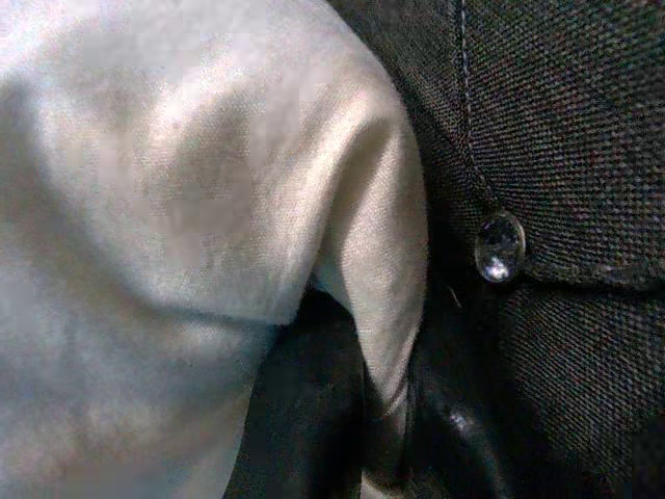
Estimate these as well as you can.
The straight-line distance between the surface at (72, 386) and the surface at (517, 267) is 7 cm.
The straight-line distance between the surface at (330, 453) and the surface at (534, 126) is 5 cm.
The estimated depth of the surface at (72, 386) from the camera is 6 cm.
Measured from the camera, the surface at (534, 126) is 6 cm away.
